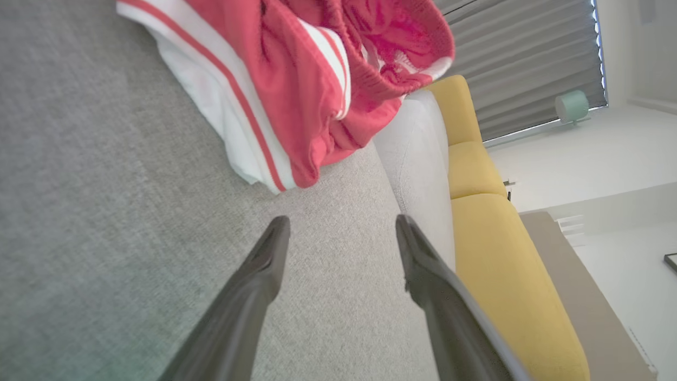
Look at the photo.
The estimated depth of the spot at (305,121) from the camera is 11 centimetres.
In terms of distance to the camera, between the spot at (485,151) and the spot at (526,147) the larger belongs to the spot at (526,147).
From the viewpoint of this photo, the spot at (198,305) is 11 centimetres away.
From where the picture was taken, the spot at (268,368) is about 13 centimetres away.
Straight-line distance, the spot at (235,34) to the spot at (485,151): 260 centimetres.
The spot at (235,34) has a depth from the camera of 11 centimetres.
